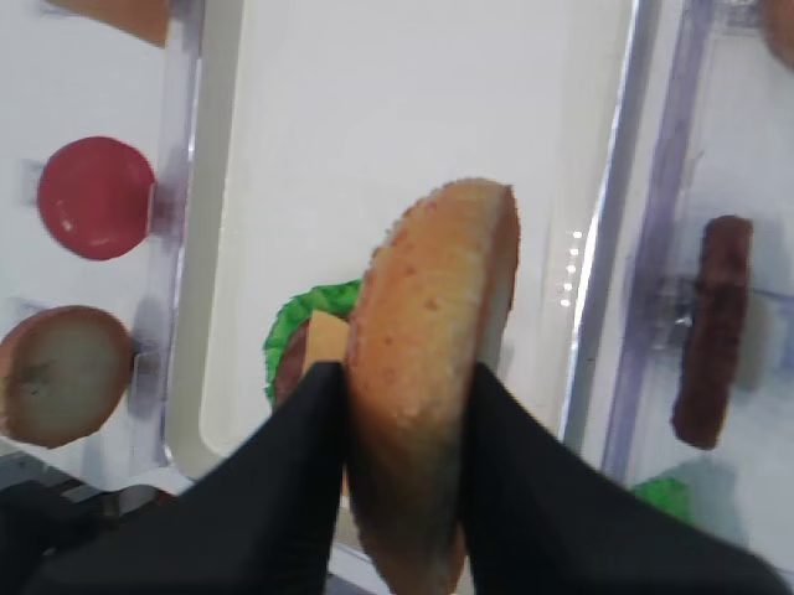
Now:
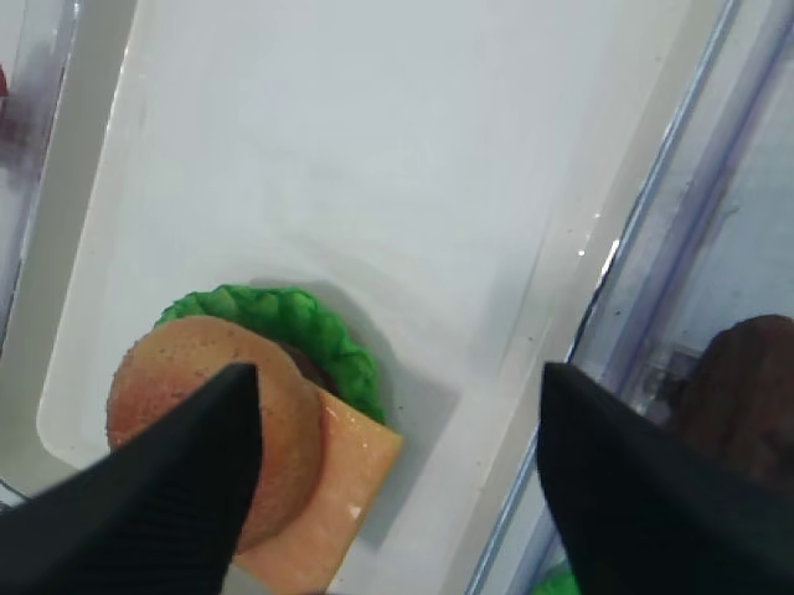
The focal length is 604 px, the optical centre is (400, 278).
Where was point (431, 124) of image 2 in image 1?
[450, 139]
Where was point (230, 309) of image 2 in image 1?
[323, 304]
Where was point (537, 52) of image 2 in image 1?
[520, 68]
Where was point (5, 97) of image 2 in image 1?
[154, 184]
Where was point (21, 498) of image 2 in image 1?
[191, 481]
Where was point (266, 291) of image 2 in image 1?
[345, 285]
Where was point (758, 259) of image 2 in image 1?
[730, 189]
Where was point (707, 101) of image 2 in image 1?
[659, 74]
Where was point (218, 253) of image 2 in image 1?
[312, 270]
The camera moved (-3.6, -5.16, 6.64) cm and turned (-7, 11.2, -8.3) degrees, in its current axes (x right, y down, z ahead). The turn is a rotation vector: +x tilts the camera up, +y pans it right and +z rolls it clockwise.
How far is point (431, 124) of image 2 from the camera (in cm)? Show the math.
In image 1: (450, 139)
Lens distortion: small
Without the rotation = (450, 139) rotated by (7, -11.2, 8.3) degrees = (357, 59)
Parallax in x = 357 - 431 = -74 px
Pixels from centre = 357 - 400 = -43 px
Depth = (focal length × move right - pixels from centre × move ahead) / parallax = (604 × (-3.6) - (-43) × 6.64) / (-74) = (-2174.4 - (-285.52)) / (-74) = -1888.88 / (-74) = 25.5 cm
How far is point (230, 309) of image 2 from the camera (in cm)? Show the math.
In image 1: (323, 304)
Lens distortion: small
Without the rotation = (323, 304) rotated by (7, -11.2, 8.3) degrees = (200, 209)
Parallax in y = 209 - 309 = -100 px
Pixels from centre = 209 - 278 = -69 px
Depth = (focal length × move down - pixels from centre × move ahead) / parallax = (604 × (-5.16) - (-69) × 6.64) / (-100) = (-3116.64 - (-458.16)) / (-100) = -2658.48 / (-100) = 26.6 cm
